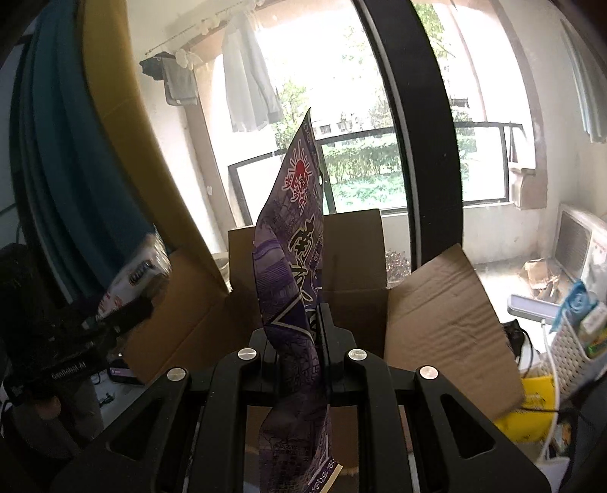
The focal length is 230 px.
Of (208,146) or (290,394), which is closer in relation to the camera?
(290,394)

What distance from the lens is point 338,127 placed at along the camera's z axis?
1.535 meters

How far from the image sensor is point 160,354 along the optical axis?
25.2 centimetres

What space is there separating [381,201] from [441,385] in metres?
1.801

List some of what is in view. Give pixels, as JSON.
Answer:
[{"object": "dark window frame post", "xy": [421, 133]}, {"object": "white perforated basket", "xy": [569, 349]}, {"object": "purple snack packet", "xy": [292, 243]}]

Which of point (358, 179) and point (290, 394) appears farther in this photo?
point (358, 179)

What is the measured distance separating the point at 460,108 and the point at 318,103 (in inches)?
44.06

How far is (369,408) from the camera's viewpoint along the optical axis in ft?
0.175

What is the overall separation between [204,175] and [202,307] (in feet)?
5.624

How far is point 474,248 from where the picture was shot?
60.14 inches

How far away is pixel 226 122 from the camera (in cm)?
164.0

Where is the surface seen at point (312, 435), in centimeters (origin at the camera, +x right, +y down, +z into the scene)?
(0.5, 7.7, 7.4)

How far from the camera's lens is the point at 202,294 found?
0.355m

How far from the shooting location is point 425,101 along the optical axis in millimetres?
205

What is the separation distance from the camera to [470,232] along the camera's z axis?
4.873ft

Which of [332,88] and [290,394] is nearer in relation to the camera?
[290,394]

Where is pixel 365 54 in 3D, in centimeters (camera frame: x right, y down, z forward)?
(47.0, -141.4, 121.4)

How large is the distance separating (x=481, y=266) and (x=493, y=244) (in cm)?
21.9
